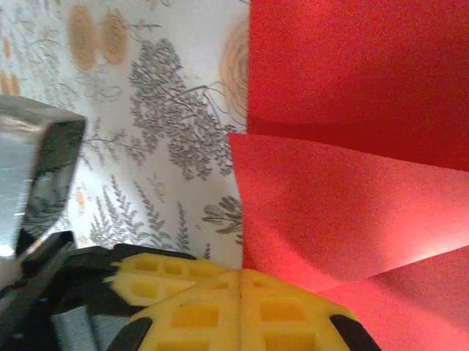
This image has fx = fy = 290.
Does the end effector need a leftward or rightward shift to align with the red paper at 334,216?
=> Right.
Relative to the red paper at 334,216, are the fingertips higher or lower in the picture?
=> Lower.
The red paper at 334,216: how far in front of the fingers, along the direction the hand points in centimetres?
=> 0.7 cm.
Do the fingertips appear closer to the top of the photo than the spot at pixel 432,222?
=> No.
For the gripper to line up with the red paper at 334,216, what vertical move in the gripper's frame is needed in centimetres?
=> 2.2 cm up.
